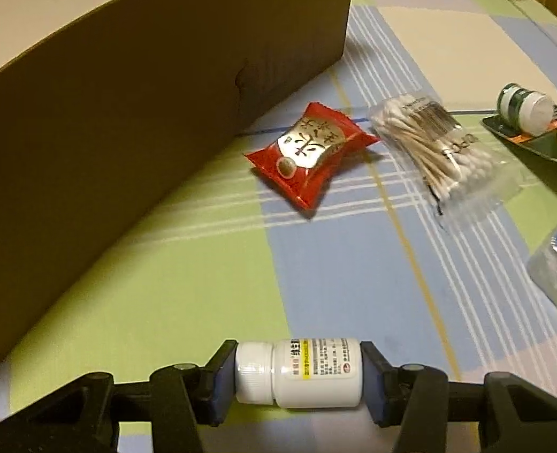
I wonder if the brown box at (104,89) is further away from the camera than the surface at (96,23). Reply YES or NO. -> YES.
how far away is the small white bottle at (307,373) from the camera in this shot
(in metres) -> 0.132 metres, roughly.
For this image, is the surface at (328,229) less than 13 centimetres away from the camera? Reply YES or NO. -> NO.
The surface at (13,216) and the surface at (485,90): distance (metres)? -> I'd say 0.332 metres.
